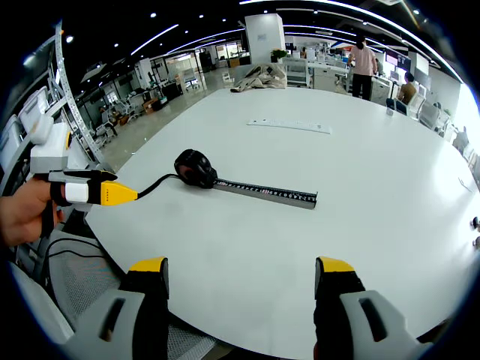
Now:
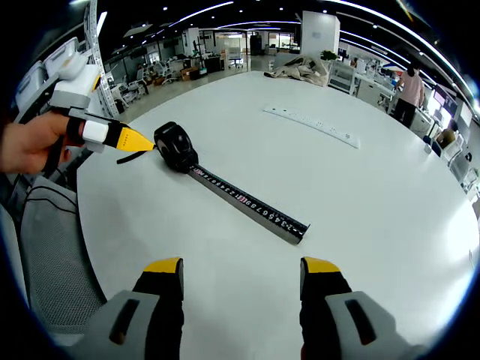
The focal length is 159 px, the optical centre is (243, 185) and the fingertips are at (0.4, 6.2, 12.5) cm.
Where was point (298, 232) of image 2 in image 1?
[312, 199]
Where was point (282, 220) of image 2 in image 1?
[298, 195]
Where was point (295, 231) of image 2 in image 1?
[309, 200]
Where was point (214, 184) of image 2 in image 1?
[240, 188]
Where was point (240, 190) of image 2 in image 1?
[261, 186]
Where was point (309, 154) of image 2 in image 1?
[297, 149]
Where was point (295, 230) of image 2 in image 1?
[309, 199]
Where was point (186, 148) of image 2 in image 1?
[208, 167]
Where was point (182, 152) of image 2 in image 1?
[206, 171]
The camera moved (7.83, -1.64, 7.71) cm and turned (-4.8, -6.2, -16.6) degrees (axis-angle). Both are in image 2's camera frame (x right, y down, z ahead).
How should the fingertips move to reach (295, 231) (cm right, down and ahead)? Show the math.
Match in image 1: (309, 200)
Lens distortion: too large to triangulate
Depth ≈ 19.2 cm
Right of the camera ≈ 6.7 cm
Down from the camera ≈ 6.0 cm
From the fingertips = (right, down, depth) − fingertips = (6.7, 6.0, 19.2) − (0.4, 6.2, 12.5) = (6.3, -0.2, 6.7) cm
Would the fingertips close on that exact spot? no
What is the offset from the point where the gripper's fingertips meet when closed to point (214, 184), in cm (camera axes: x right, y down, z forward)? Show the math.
Match in image 1: (240, 188)
Lens distortion: small
Without the rotation = (240, 188) rotated by (4.8, 6.2, 16.6) degrees = (258, 176)
Parallax in x = 258 − 214 = 44 px
Pixels from centre = 258 − 243 = 15 px
Depth = (focal length × move right − pixels from centre × move ahead) ÷ parallax = (159 × 7.83 − 15 × 7.71) ÷ 44 = (1244.97 − 115.65) ÷ 44 = 1129.32 ÷ 44 = 25.7 cm
Right of the camera = (x − centre x) × depth ÷ focal length = (214 − 243) × 25.7 ÷ 159 = -4.7 cm
Down from the camera = (y − centre y) × depth ÷ focal length = (184 − 185) × 25.7 ÷ 159 = -0.2 cm
From the fingertips = (right, down, depth) − fingertips = (-4.7, -0.2, 25.7) − (0.4, 6.2, 12.5) = (-5.1, -6.4, 13.2) cm
Would the fingertips close on that exact spot? no
